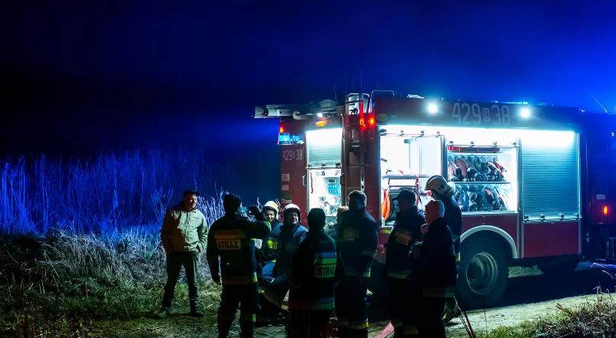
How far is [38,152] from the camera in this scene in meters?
30.6

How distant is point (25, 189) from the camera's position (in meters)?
12.6

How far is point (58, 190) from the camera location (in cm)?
1450

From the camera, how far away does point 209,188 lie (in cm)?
1877

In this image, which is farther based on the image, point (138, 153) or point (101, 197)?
point (138, 153)

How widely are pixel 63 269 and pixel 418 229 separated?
522cm

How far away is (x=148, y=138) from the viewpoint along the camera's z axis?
33.3m

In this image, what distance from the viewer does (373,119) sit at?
7399 mm

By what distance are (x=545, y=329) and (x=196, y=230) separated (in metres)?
4.48

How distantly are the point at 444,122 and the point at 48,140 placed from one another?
1159 inches

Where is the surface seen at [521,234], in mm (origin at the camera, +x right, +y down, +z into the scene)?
(2846, 882, 8351)

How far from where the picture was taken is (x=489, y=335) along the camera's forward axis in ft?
20.3

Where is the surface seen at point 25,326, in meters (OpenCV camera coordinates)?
(-1.59, 0.89, 3.53)

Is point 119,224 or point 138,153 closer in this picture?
point 119,224

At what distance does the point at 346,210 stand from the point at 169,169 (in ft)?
40.0

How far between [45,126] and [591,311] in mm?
34234

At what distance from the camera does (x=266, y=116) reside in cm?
885

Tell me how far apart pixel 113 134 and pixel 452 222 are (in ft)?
99.3

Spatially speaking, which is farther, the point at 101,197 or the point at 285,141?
the point at 101,197

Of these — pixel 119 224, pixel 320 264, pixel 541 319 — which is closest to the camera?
pixel 320 264

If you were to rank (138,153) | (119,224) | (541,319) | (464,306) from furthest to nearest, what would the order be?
1. (138,153)
2. (119,224)
3. (464,306)
4. (541,319)

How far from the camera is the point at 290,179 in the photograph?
8.87 metres

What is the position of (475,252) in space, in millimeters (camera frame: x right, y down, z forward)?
(2123, 1064, 7942)
